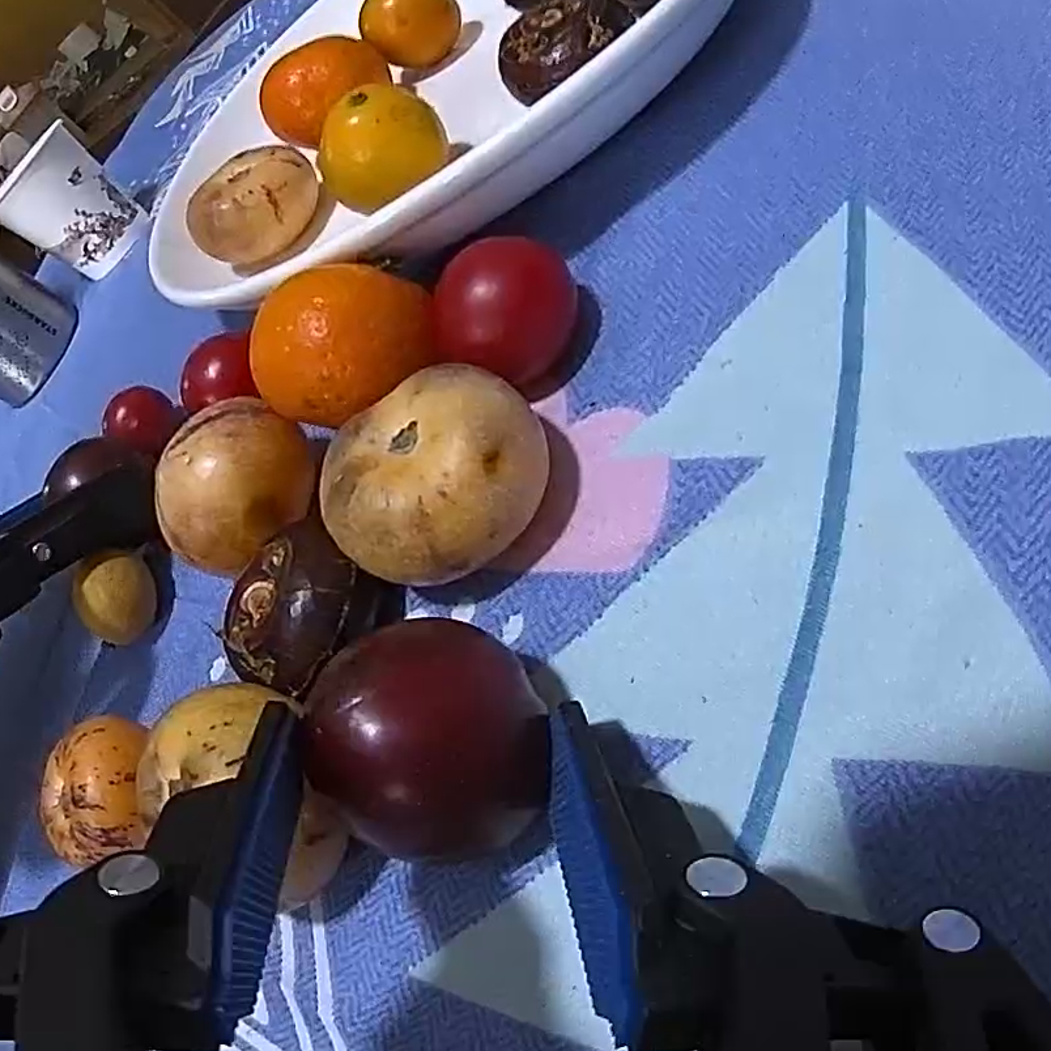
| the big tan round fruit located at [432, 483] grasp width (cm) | 4 |
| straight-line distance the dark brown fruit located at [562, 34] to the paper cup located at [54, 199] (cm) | 32 |
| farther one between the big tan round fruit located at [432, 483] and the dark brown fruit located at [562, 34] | dark brown fruit |
